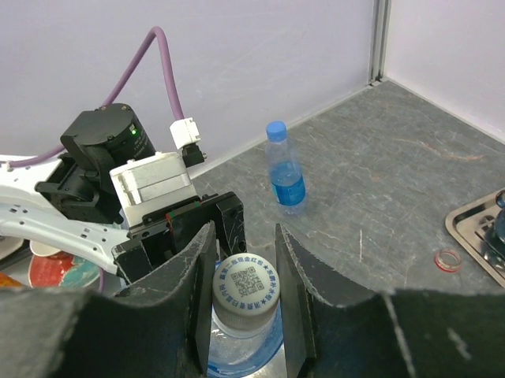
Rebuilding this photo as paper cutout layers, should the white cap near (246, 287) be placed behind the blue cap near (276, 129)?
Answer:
no
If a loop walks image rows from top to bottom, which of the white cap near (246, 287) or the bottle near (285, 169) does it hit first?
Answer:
the bottle
